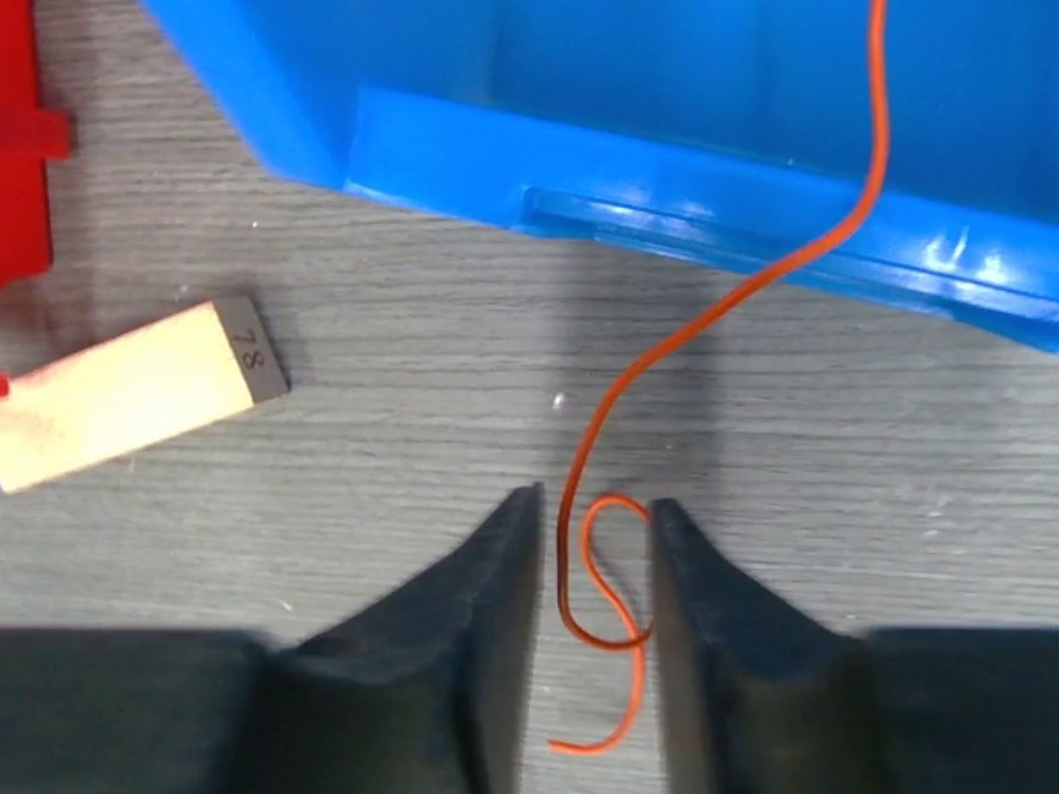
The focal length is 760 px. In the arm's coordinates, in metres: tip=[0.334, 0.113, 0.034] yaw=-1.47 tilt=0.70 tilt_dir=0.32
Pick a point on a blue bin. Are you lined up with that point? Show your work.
Blue bin: at (590, 145)
Where the gripper would land if it went straight down: (611, 480)
Error right in the picture ≈ 0.007 m (measured in the arm's xy plane; from this camera angle, the point appears left of the landing spot)
Error up in the picture ≈ 0.063 m
Picture right, in the arm's axes = (cos(yaw), sin(yaw)) = (cos(-1.47), sin(-1.47)) = (0.101, -0.995)
Picture up, in the arm's axes = (-sin(yaw), cos(yaw)) = (0.995, 0.101)
Move = error right × picture right + error up × picture up = 0.007 × (0.101, -0.995) + 0.063 × (0.995, 0.101) = (0.063, -0.001) m
Goal = tip + move = (0.334, 0.113) + (0.063, -0.001) = (0.397, 0.112) m
Distance to move = √(0.063² + (-0.001)²) = 0.063 m
Lined up (within 0.02 m)? 0.063 ≥ 0.02, so no
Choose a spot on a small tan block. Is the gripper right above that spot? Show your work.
Small tan block: at (185, 370)
Where the gripper would land if it went straight down: (611, 480)
Error right in the picture ≈ -0.092 m
Error up in the picture ≈ 0.024 m
Picture right, in the arm's axes = (cos(yaw), sin(yaw)) = (cos(-1.47), sin(-1.47)) = (0.101, -0.995)
Picture up, in the arm's axes = (-sin(yaw), cos(yaw)) = (0.995, 0.101)
Move = error right × picture right + error up × picture up = -0.092 × (0.101, -0.995) + 0.024 × (0.995, 0.101) = (0.015, 0.094) m
Goal = tip + move = (0.334, 0.113) + (0.015, 0.094) = (0.349, 0.207) m
Distance to move = √(0.015² + 0.094²) = 0.095 m
Lined up (within 0.02 m)? 0.095 ≥ 0.02, so no
